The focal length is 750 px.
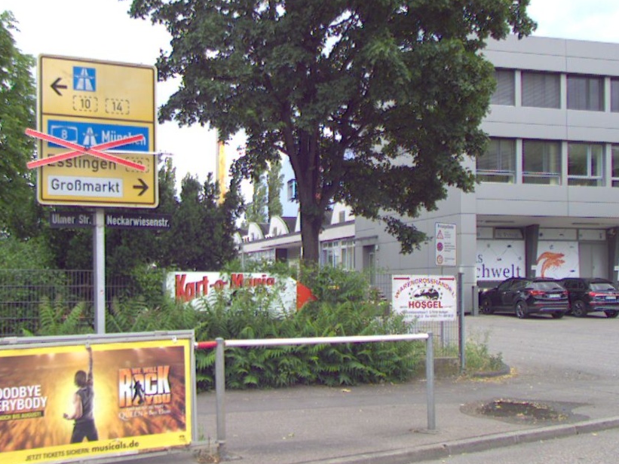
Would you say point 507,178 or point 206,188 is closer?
point 206,188

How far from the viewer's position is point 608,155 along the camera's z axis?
38243mm

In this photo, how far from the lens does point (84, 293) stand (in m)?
9.96

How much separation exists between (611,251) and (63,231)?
36.7 metres

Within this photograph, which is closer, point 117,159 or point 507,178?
point 117,159

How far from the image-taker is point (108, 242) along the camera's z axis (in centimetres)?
1008

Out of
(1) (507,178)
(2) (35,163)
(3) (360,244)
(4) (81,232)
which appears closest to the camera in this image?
(2) (35,163)

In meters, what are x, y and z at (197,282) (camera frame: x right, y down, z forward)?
(-1.57, 0.67, 10.23)

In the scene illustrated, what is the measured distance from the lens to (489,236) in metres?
38.8

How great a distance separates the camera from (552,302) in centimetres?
3228

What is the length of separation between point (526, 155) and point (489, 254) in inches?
211

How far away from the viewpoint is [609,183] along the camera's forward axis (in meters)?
37.8

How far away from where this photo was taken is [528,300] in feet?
107

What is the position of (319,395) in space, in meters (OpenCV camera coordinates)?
(0.10, 2.01, 9.60)

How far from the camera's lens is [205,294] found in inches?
405

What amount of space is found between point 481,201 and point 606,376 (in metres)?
22.5

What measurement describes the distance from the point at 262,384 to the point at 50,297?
3.07 meters

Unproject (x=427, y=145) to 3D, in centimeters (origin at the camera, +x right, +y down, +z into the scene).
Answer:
(201, -145, 1350)

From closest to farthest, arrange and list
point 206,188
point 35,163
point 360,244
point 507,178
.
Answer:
point 35,163 < point 206,188 < point 507,178 < point 360,244

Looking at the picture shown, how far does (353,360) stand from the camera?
418 inches

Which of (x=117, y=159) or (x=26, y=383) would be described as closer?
(x=26, y=383)

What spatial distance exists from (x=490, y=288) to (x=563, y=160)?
269 inches

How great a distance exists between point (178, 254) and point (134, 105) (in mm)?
2203
